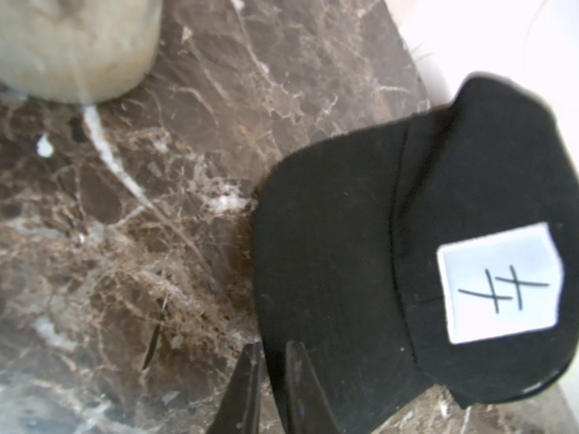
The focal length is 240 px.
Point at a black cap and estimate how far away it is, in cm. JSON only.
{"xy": [372, 207], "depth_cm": 12.0}
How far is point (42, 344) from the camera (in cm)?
8.3
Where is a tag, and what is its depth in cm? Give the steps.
Pixel: (502, 272)
Edges: (493, 234), (511, 334)
Size in pixels = √((511 − 493)² + (334 − 234)²) = 102 px
Physical size ≈ 4.4 cm
Distance = focal length × physical size ÷ size in pixels = 240 × 4.4 ÷ 102 = 10.4 cm
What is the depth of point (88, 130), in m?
0.091
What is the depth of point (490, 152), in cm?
11.1
